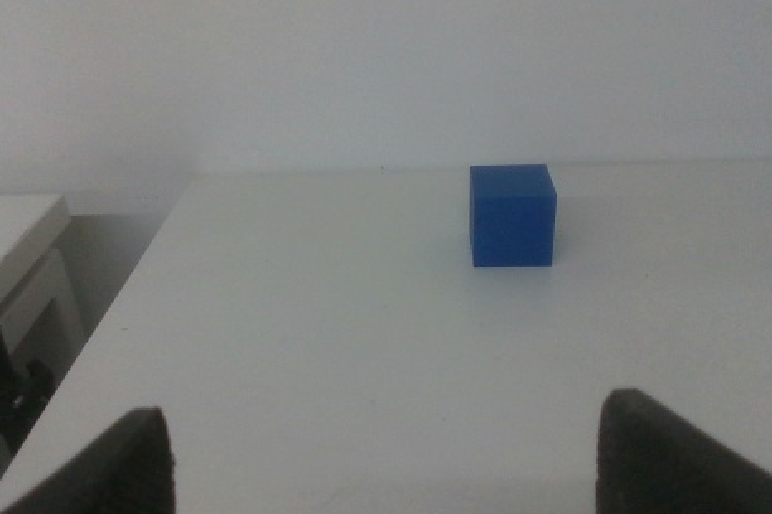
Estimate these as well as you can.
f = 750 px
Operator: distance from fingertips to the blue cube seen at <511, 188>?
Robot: about 35.8 cm
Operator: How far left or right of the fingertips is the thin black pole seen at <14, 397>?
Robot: 22.3 cm left
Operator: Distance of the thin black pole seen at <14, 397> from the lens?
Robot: about 46.9 cm
